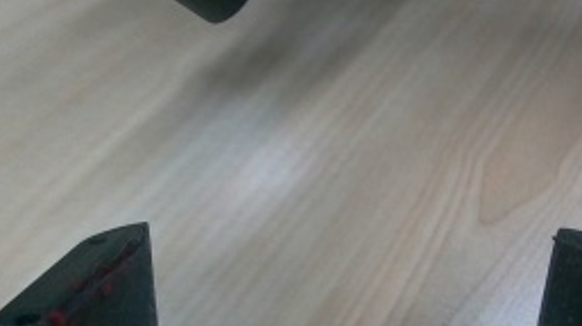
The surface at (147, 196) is zero inches above the table.
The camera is six inches above the table.
